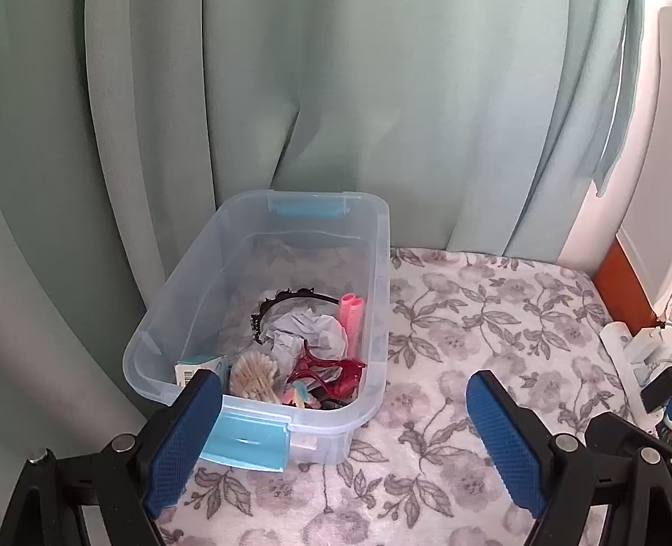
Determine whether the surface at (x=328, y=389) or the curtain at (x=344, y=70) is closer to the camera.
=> The surface at (x=328, y=389).
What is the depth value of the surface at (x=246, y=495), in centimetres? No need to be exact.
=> About 29 cm.
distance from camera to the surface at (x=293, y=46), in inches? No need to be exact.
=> About 14 in.
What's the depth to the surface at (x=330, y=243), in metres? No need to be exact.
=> About 0.47 m.
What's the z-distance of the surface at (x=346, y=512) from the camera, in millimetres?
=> About 277 mm.
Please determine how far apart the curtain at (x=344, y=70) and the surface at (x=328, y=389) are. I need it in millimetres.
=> About 354 mm.
